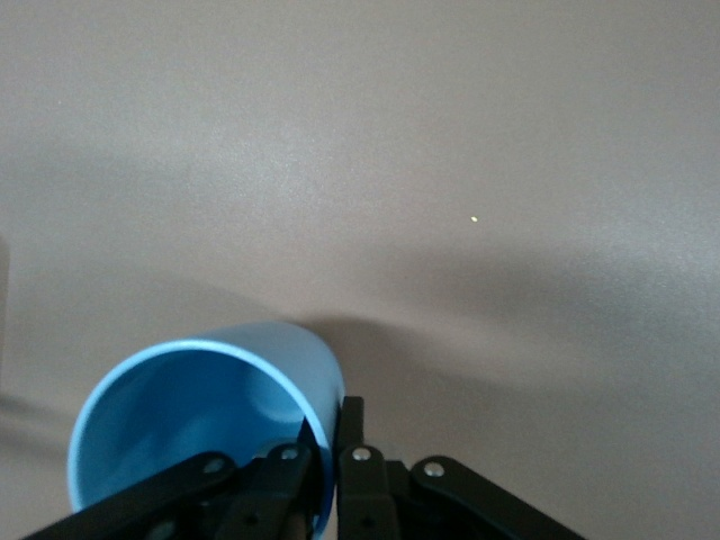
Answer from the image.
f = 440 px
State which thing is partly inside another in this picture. One of the black gripper's fingers is partly inside the blue cup.
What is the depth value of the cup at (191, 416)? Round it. about 18 cm
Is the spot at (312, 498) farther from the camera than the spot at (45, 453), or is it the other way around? the spot at (45, 453)
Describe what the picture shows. A black gripper holds a light blue cup by its rim against a plain greyish surface with soft shadows.
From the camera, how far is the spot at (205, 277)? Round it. about 24 cm
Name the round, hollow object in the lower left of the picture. It is a light blue cup.
